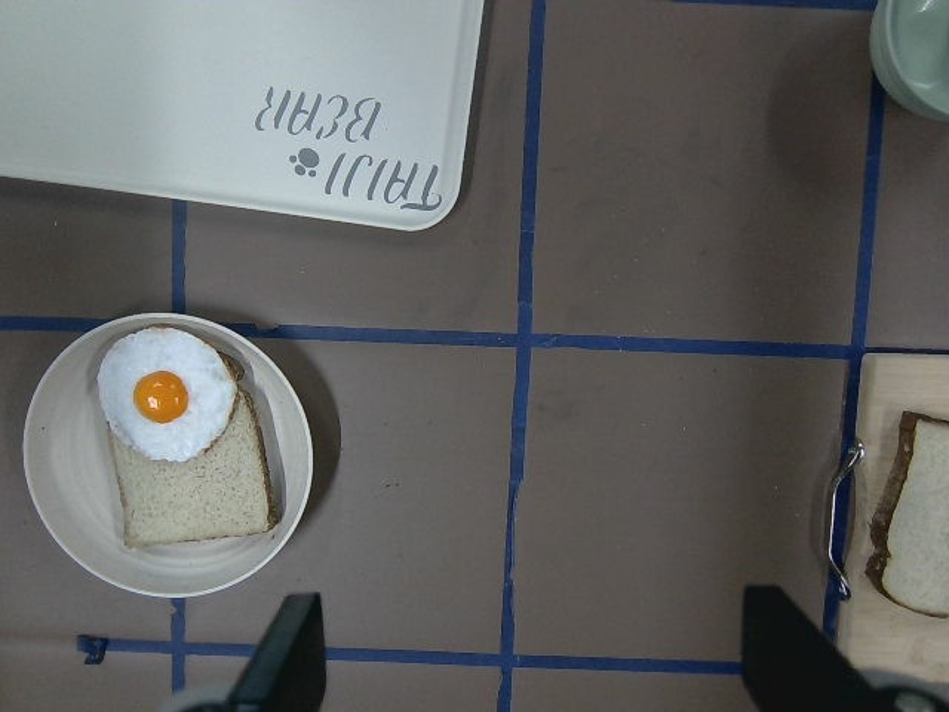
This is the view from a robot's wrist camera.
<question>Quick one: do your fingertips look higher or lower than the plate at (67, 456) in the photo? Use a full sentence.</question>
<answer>The fingertips are lower in the photo.</answer>
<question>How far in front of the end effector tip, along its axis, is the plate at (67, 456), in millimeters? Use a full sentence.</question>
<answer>Looking down the gripper's axis, the fingertips are behind the plate at (67, 456) by 324 mm.</answer>
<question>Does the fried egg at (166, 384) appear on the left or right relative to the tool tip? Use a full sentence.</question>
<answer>In the photo, the fried egg at (166, 384) is found to the left of the gripper.</answer>
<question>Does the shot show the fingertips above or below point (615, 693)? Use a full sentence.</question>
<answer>The fingertips appear above point (615, 693) in the shot.</answer>
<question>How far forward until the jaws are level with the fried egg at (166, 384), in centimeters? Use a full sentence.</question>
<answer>In the gripper's forward direction, the gap from the tips to the fried egg at (166, 384) measures 30.6 cm.</answer>
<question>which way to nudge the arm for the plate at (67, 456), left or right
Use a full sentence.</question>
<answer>The plate at (67, 456) lies to the gripper's left.</answer>
